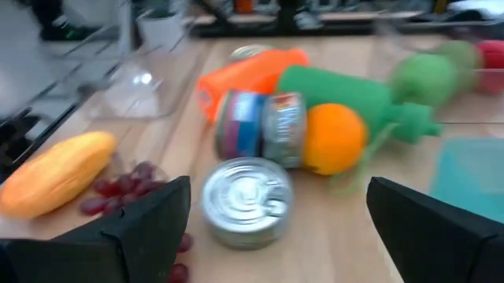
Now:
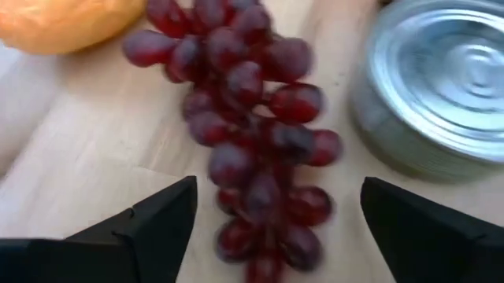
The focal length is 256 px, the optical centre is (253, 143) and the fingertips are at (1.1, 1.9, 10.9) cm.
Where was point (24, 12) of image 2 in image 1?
[21, 199]
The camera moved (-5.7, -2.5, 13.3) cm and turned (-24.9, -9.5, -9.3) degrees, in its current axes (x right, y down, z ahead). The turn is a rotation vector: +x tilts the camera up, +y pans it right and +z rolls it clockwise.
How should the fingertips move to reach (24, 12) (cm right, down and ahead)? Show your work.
In image 1: (21, 199)
Lens distortion: small
Corrected for the turn = (21, 199) rotated by (24.9, 9.5, 9.3) degrees = (87, 54)
Disparity in x = 87 - 24 = 63 px
Pixels from centre = 87 - 253 = -166 px
Depth = (focal length × move right - pixels from centre × move ahead) / disparity = (256 × (-5.7) - (-166) × 13.3) / 63 = (-1459.2 - (-2207.8)) / 63 = 748.6 / 63 = 11.9 cm
Right of the camera = (x - centre x) × depth / focal length = (24 - 253) × 11.9 / 256 = -10.6 cm
Down from the camera = (y - centre y) × depth / focal length = (12 - 143) × 11.9 / 256 = -6.1 cm
Offset = (right, down, depth) - fingertips = (-10.6, -6.1, 11.9) - (1.1, 1.9, 10.9) = (-11.7, -8.0, 1.0) cm
Is that point where the fingertips would close? no
